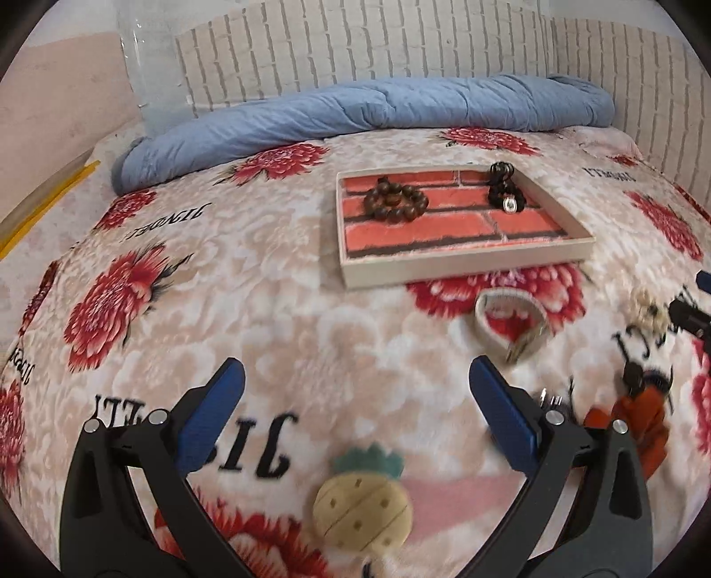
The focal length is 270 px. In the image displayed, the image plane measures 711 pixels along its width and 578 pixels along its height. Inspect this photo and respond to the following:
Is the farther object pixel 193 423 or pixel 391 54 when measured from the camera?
pixel 391 54

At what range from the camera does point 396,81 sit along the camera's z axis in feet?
2.494

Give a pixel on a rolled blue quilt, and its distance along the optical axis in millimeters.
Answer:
(355,106), 683 millimeters

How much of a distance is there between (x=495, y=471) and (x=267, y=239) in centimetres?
36.6

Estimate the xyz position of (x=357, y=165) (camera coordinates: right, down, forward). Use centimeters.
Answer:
(0.5, -24.5, 53.5)

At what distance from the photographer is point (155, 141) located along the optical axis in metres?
0.699

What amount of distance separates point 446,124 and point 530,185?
46.3cm

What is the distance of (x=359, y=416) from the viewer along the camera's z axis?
188 mm

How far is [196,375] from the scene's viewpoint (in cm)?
22.1

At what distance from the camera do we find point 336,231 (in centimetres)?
36.3

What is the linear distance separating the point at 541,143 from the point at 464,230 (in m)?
0.641

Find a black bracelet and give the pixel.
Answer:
[504, 190]

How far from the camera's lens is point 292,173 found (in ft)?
1.820

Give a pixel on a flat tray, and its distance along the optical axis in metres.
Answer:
(467, 267), 0.268 metres

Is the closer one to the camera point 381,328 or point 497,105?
point 381,328

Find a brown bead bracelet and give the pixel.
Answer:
(395, 202)

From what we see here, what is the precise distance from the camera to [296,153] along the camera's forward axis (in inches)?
25.64

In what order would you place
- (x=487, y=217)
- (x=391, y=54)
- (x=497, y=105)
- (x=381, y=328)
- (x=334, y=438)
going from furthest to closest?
1. (x=391, y=54)
2. (x=497, y=105)
3. (x=487, y=217)
4. (x=381, y=328)
5. (x=334, y=438)

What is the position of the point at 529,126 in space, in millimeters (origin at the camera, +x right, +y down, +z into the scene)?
(601, -541, 689)

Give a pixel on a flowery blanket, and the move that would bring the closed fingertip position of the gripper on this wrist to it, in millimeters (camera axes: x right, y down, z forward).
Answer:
(275, 285), offset (-88, -33, 165)

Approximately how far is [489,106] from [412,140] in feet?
1.113

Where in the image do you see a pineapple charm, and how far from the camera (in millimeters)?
[362, 502], 117 millimeters

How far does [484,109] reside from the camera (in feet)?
2.214
